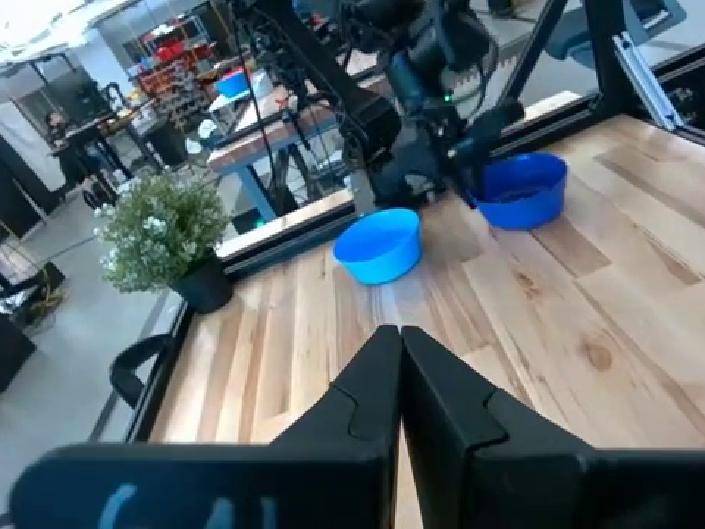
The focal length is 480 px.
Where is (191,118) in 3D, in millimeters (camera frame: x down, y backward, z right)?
(-1517, -4972, -1668)

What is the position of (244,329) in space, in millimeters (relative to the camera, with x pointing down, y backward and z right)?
(91, -665, -150)

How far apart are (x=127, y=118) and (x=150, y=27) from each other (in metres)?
0.91

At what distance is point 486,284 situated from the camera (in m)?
0.52

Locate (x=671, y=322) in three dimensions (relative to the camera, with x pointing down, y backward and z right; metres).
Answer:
(0.047, -0.378, 0.260)

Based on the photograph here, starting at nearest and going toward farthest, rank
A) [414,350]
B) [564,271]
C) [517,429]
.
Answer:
[517,429], [414,350], [564,271]

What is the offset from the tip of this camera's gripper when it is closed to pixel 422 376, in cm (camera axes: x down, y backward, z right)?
(-0.1, 2.7, 0.0)

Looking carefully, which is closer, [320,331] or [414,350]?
[414,350]

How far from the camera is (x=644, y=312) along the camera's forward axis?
0.40 meters

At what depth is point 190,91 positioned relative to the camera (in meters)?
4.89

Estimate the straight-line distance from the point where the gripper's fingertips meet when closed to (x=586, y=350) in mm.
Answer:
342

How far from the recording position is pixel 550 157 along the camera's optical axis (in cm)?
59.5

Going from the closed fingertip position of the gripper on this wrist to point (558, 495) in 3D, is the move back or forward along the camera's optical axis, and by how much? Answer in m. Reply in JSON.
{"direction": "back", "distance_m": 0.068}

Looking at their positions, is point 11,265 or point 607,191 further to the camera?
point 11,265

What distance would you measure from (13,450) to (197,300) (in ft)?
8.08

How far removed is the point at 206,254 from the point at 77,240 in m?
5.03

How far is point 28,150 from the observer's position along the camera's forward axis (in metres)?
4.67

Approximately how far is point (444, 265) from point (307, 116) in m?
1.23

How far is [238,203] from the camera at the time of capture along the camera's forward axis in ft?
7.14

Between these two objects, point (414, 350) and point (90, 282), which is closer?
point (414, 350)

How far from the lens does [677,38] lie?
2.43 m

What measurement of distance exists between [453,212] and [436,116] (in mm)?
168

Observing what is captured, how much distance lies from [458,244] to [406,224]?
7.8cm

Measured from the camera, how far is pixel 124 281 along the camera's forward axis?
25.78 inches

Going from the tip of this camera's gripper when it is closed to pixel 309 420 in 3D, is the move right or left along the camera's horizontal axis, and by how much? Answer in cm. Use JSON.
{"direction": "left", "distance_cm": 1.8}

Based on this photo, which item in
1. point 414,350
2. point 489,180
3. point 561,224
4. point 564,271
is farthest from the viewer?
point 489,180

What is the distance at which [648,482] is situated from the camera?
0.04 meters
